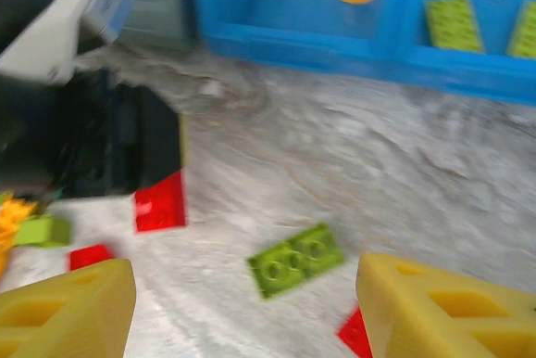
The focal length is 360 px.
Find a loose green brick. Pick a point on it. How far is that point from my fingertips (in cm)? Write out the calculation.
Where the fingertips would meet: at (245, 272), depth ≈ 9.3 cm
Loose green brick: at (295, 259), depth ≈ 25.3 cm
Forward = object depth - fingertip depth = 25.3 - 9.3 = 16.0 cm
Right of the fingertips ≈ 3.7 cm
Down from the fingertips ≈ 5.1 cm
Straight-line distance = sqrt(forward^2 + right^2 + down^2) = sqrt(16.0^2 + 3.7^2 + 5.1^2) = 17.2 cm
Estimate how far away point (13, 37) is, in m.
0.181
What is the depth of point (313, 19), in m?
0.351
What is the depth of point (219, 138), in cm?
32.6
